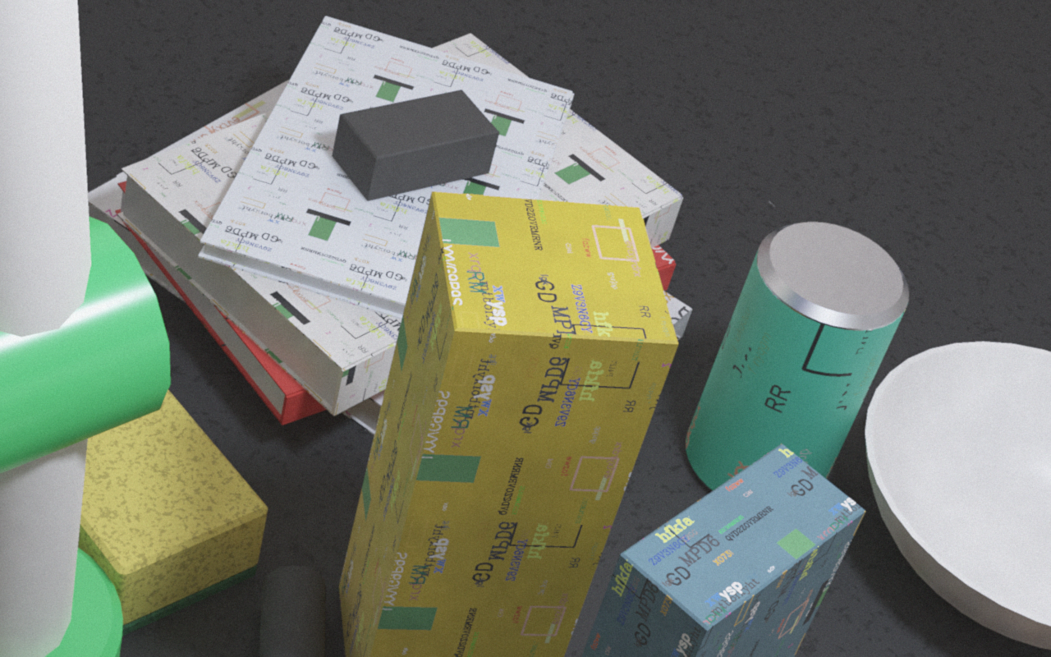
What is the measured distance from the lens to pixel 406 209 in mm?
865

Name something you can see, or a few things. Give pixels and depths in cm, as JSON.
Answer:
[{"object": "box", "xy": [505, 428], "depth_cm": 64.4}]

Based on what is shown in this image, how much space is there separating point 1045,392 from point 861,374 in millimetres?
144

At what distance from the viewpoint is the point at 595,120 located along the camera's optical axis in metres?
1.073

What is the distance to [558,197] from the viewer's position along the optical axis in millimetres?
911

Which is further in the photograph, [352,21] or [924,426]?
[352,21]

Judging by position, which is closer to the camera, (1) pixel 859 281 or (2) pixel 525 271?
(2) pixel 525 271

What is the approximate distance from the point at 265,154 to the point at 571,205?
0.246 meters

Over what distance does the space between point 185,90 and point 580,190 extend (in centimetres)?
23.0

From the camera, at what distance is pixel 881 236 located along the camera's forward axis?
41.38 inches

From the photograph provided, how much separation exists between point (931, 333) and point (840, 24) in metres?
0.279

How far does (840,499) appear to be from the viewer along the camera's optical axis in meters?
0.635

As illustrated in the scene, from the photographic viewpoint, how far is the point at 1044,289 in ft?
3.437

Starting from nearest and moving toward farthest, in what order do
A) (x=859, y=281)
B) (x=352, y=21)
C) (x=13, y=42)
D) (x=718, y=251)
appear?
(x=13, y=42) → (x=859, y=281) → (x=718, y=251) → (x=352, y=21)

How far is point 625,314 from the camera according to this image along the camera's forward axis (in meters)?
0.632

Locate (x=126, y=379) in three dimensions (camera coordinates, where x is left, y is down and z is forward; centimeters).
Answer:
(12.5, 1.6, 61.4)

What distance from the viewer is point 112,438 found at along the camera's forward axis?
773 mm

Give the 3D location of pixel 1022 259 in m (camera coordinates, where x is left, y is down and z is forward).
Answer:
(-0.269, -0.038, 1.064)
